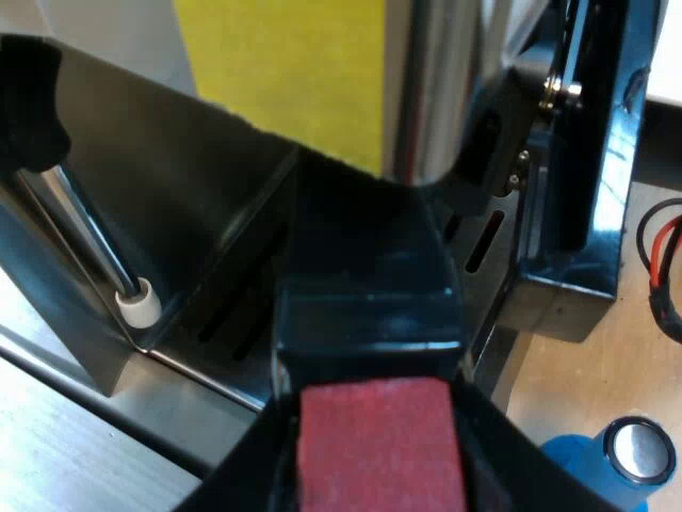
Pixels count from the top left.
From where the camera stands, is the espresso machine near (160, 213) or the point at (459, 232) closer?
espresso machine near (160, 213)
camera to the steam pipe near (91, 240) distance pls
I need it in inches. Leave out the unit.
7.8
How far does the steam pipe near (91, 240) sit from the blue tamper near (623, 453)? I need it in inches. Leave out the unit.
7.3
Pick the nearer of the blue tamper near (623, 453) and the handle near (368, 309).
handle
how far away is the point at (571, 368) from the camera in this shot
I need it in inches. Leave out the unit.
12.1
